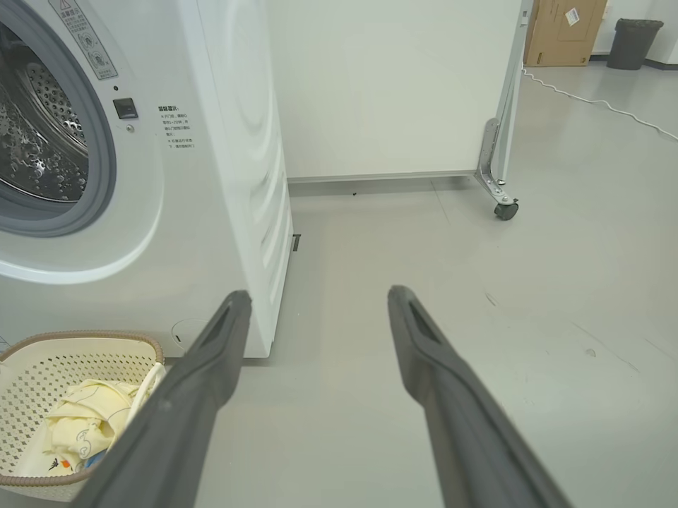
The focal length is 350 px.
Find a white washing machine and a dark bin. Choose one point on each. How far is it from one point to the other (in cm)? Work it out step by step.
White washing machine: pixel (202, 232), depth: about 45.5 cm
Dark bin: pixel (635, 42), depth: about 223.7 cm
Difference in the image plane: about 264.8 cm
Depth difference = 223.7 - 45.5 = 178.2 cm
Total distance = sqrt(difference in the image plane^2 + depth difference^2) = sqrt(264.8^2 + 178.2^2) = 319.2 cm
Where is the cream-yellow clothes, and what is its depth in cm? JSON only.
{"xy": [80, 424], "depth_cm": 47.0}
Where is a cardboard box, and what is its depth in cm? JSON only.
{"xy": [565, 32], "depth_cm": 227.6}
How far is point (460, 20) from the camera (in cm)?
82.6
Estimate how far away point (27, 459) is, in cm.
52.7
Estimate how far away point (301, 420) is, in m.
0.557
